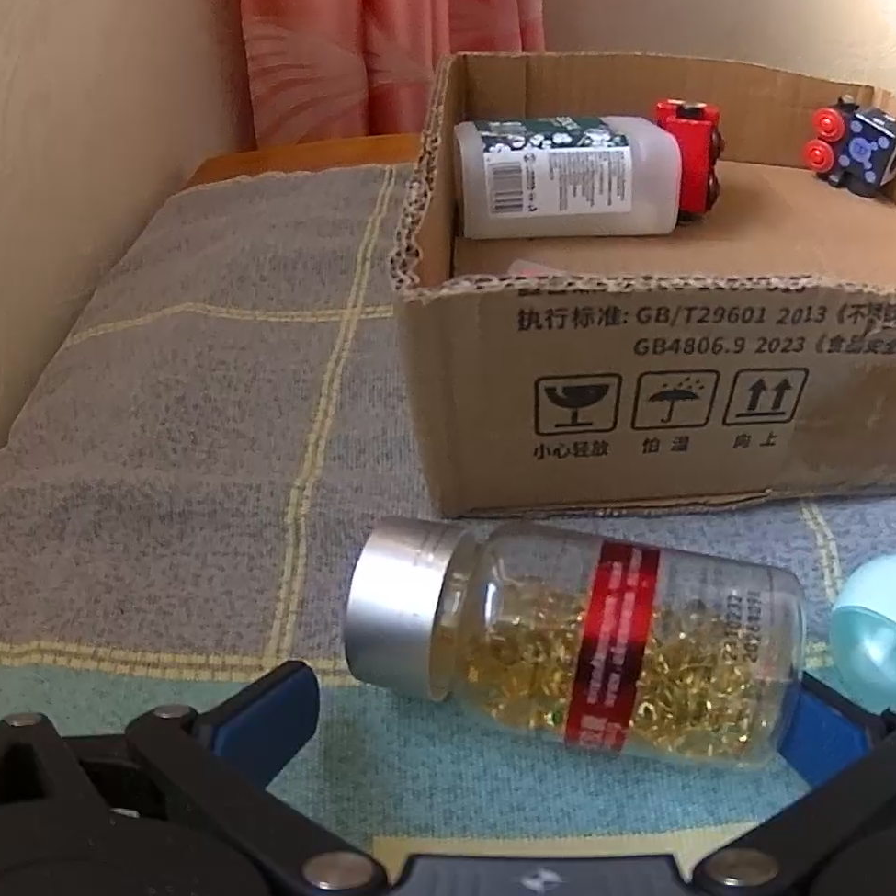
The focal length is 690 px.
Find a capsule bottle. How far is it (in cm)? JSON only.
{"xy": [585, 657], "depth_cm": 12.6}
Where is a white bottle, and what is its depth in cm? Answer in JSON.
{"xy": [567, 179], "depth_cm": 22.7}
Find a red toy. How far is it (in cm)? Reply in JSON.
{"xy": [691, 156], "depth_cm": 25.1}
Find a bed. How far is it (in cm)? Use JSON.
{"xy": [163, 441], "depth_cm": 20.3}
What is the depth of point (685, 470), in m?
0.181
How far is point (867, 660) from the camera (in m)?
0.150
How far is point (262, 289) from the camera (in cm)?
25.7
